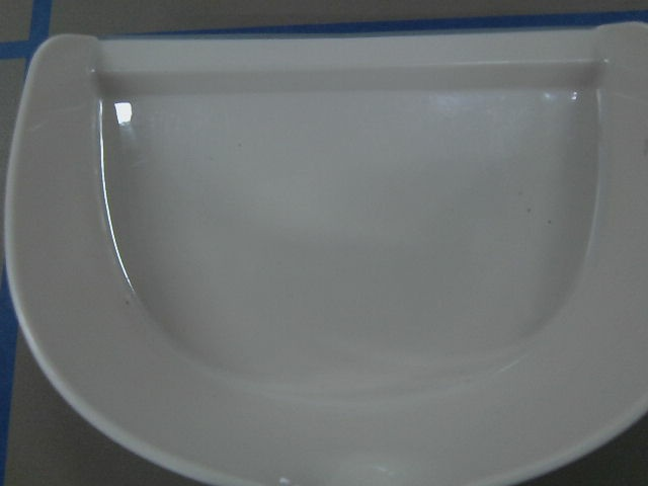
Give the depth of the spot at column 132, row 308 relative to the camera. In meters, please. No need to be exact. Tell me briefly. The spot at column 132, row 308 has a depth from the camera of 0.20 m.
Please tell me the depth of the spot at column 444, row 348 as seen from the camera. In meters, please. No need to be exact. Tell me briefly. The spot at column 444, row 348 sits 0.20 m from the camera.
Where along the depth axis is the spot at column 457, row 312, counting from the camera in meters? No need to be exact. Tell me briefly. The distance from the camera to the spot at column 457, row 312 is 0.20 m.
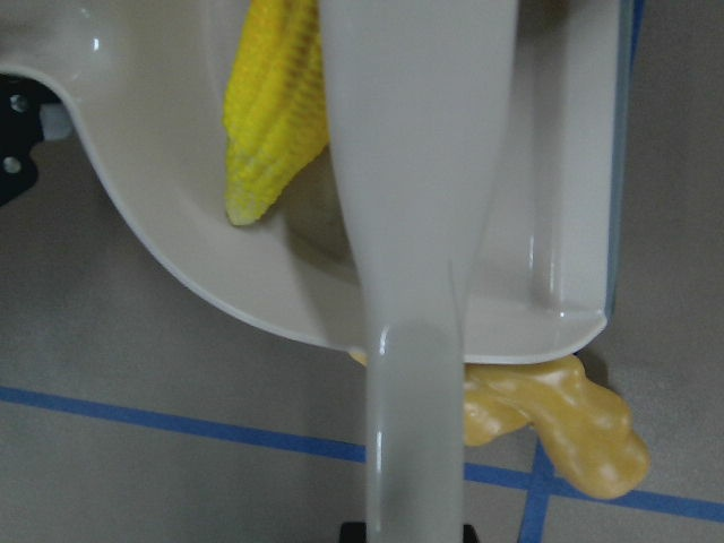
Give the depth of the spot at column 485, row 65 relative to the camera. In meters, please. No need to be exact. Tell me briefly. The spot at column 485, row 65 has a depth from the camera of 0.11 m.
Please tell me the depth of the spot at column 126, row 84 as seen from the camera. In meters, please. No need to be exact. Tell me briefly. The spot at column 126, row 84 sits 0.18 m from the camera.
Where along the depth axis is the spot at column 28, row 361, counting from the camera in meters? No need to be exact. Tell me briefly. The distance from the camera to the spot at column 28, row 361 is 0.29 m.
